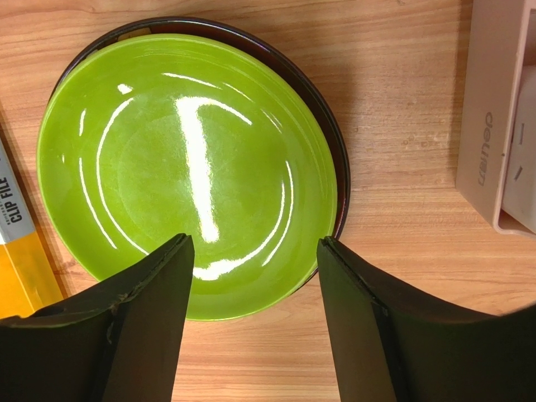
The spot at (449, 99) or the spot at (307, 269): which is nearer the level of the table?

It's the spot at (449, 99).

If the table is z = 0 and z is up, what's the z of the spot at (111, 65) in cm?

Its height is 2.6 cm.

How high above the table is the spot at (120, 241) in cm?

It's 1.7 cm up.

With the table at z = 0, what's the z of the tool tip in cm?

The drop is 5.4 cm.

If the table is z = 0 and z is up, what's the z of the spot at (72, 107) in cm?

It's 2.6 cm up.

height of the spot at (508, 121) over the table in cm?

It's 4.2 cm up.

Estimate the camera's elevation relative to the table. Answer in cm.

It's 18.2 cm up.

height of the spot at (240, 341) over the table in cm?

It's 0.0 cm up.

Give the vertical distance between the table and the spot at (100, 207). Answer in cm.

Its height is 1.6 cm.

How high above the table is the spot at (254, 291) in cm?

Its height is 2.3 cm.

